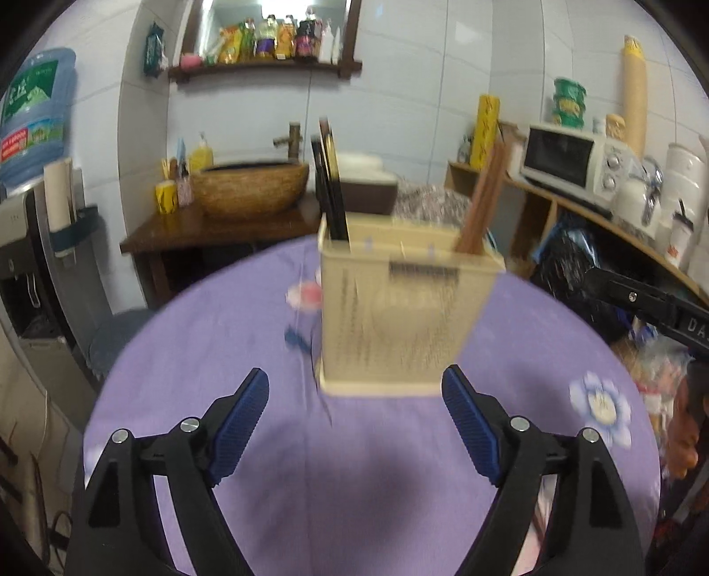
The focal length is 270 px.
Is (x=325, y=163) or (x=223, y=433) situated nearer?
(x=223, y=433)

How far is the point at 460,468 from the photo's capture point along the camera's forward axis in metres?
0.19

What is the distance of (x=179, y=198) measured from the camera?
2.606ft

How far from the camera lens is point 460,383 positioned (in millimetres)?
95

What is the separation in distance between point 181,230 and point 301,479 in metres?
0.71

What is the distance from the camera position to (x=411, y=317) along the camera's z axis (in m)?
0.21

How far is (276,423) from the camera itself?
219mm

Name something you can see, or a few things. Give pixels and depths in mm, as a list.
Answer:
- round tabletop (248,336): 306 mm

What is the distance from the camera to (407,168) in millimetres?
1132

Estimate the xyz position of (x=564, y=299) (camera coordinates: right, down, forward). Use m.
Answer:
(0.599, 0.005, 0.608)

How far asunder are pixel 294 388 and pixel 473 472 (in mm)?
190

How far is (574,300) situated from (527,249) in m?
0.52

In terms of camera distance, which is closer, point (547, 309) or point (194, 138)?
point (547, 309)

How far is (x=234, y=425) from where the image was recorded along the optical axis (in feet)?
0.25

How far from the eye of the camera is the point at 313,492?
0.17 meters

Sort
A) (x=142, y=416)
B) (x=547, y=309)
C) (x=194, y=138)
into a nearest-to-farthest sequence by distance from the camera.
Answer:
(x=142, y=416)
(x=547, y=309)
(x=194, y=138)

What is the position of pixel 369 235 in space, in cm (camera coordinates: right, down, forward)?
(1.3, -5.5, 23.8)

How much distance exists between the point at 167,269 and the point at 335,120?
2.767 ft
